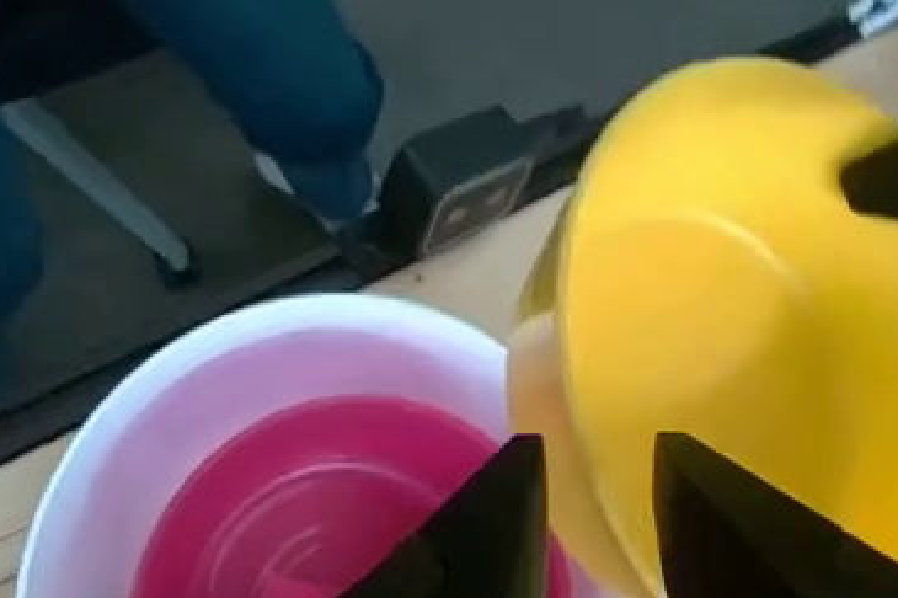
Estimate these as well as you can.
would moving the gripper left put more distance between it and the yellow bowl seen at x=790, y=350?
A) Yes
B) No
A)
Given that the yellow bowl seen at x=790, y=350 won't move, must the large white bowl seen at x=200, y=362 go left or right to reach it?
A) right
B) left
A)
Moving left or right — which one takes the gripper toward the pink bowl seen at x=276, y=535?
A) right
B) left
B)
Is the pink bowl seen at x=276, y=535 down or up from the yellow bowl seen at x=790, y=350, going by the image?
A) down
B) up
A)
